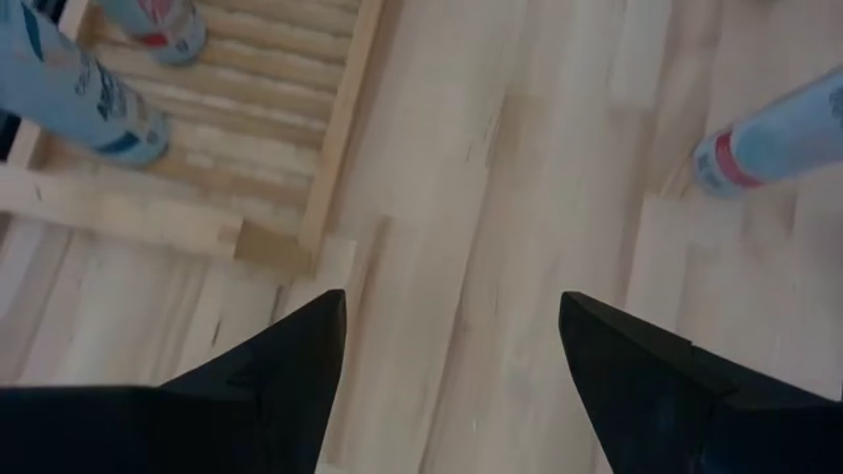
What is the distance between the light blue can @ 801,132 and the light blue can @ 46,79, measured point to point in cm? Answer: 46.3
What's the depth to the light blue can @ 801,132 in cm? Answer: 28.0
